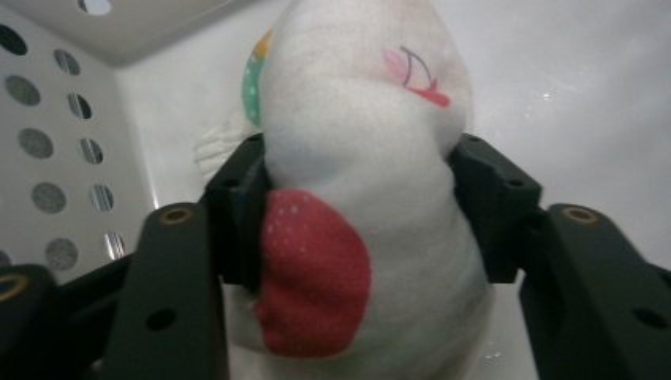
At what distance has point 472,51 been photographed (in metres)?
0.108

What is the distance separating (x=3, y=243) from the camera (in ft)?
0.247

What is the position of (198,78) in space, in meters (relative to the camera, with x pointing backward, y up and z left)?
(-0.125, 0.041, 0.050)

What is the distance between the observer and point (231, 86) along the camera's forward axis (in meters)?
0.123

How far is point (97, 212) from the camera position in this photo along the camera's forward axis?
100mm

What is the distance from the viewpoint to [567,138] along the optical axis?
0.103 metres

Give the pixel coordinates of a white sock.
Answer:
(372, 197)

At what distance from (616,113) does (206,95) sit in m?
0.133

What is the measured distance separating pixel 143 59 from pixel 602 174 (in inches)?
6.30

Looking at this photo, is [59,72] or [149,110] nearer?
[59,72]

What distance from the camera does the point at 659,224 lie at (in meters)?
0.098

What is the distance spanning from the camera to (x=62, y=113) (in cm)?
10.0

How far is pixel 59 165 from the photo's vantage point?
94mm

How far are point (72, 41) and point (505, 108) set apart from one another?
141 mm

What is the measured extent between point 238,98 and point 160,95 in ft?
0.099

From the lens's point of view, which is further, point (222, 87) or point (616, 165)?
point (222, 87)

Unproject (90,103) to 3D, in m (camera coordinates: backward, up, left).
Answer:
(-0.112, 0.028, 0.080)
